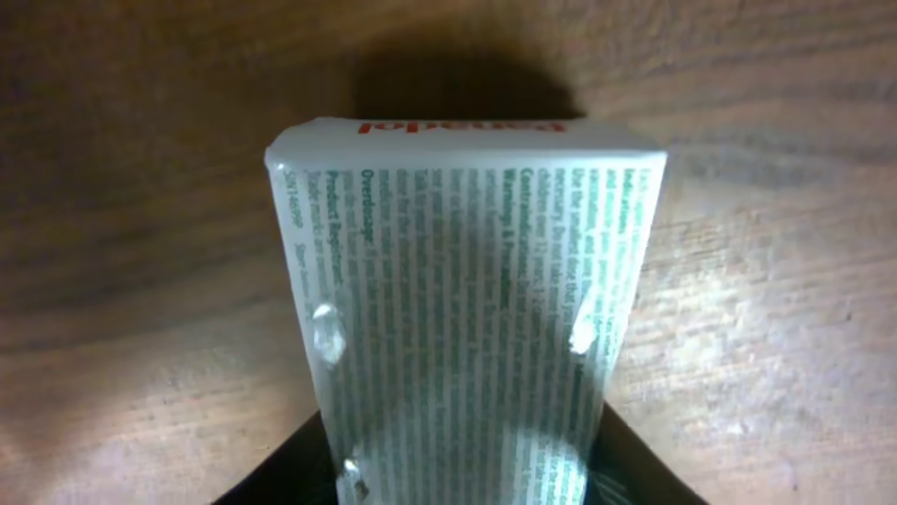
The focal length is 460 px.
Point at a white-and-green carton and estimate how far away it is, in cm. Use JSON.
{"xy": [466, 225], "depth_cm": 5.7}
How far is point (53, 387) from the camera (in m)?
0.107
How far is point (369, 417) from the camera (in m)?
0.070
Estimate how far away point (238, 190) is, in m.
0.089
